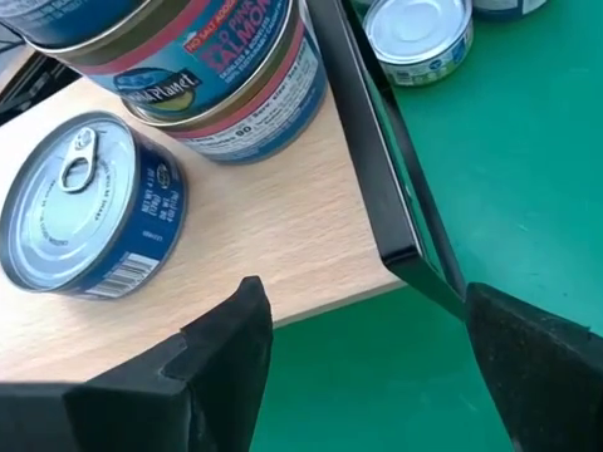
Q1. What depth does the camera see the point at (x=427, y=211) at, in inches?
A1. That's 11.7 inches.

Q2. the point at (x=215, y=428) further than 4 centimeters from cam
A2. Yep.

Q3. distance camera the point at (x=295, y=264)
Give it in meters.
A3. About 0.162 meters from the camera.

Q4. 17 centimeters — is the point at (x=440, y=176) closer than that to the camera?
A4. Nope.

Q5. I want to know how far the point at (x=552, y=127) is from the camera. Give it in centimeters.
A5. That's 27.7 centimeters.

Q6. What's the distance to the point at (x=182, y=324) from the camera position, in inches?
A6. 7.0 inches or so.

